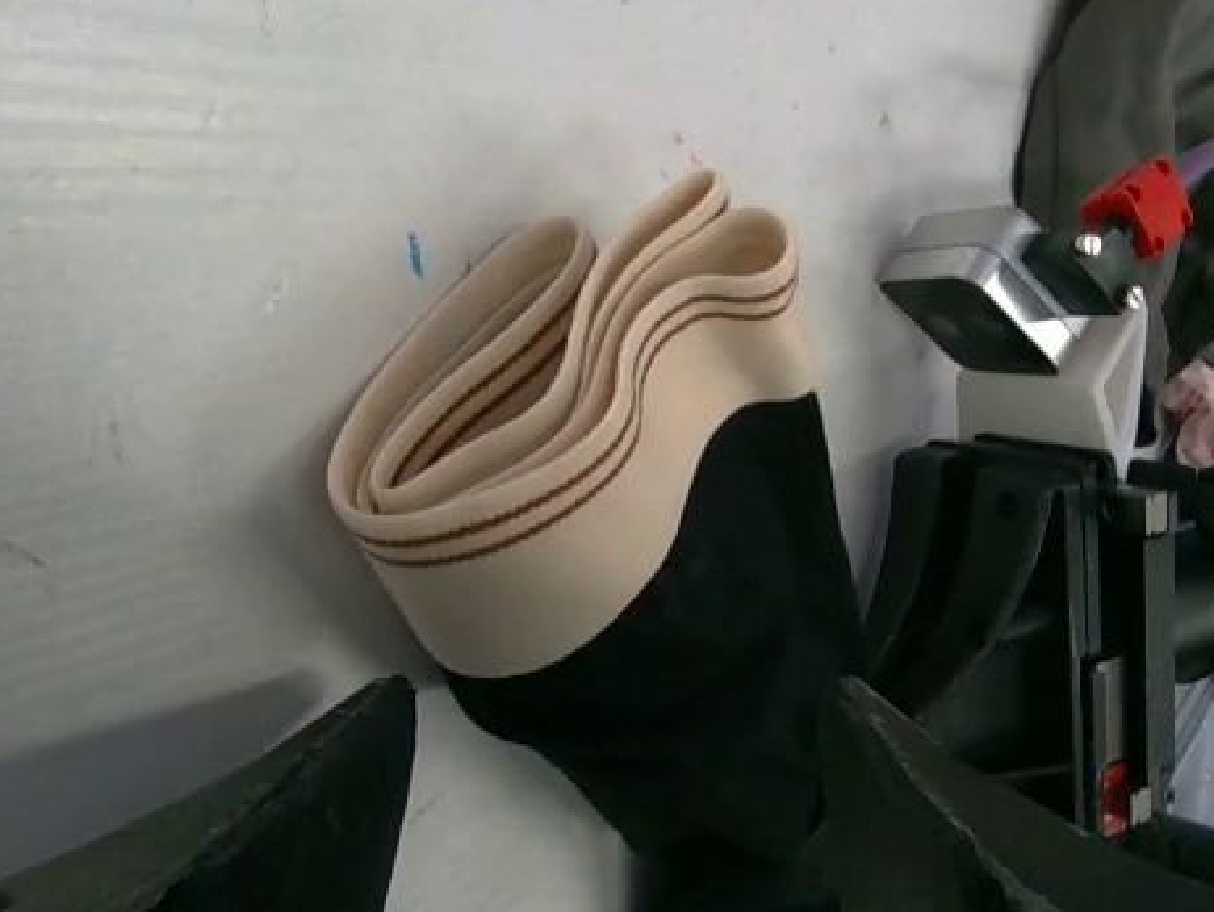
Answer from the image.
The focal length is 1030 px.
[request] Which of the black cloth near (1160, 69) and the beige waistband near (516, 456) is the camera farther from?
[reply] It's the black cloth.
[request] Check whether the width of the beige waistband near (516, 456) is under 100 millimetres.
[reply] yes
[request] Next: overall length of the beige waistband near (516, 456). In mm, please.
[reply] I make the beige waistband near (516, 456) about 78 millimetres.
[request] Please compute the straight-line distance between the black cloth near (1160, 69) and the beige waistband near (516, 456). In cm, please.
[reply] Looks like 30.2 centimetres.
